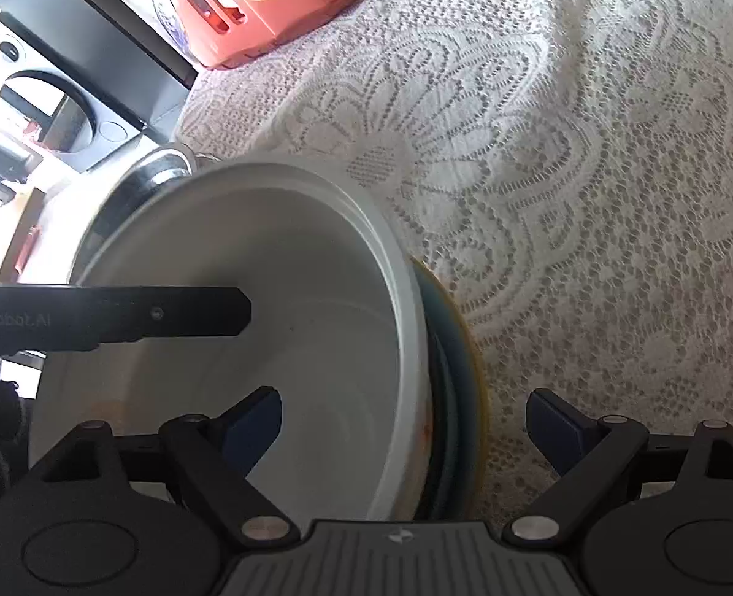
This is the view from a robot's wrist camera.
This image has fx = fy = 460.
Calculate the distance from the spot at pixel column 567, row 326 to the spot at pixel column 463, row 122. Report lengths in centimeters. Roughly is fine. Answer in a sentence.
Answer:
Going straight from the spot at pixel column 567, row 326 to the spot at pixel column 463, row 122 covers 13 centimeters.
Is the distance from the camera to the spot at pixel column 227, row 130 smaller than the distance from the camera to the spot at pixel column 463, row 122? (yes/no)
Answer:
no
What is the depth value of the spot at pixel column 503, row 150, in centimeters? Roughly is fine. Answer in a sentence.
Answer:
The depth of the spot at pixel column 503, row 150 is 21 centimeters.
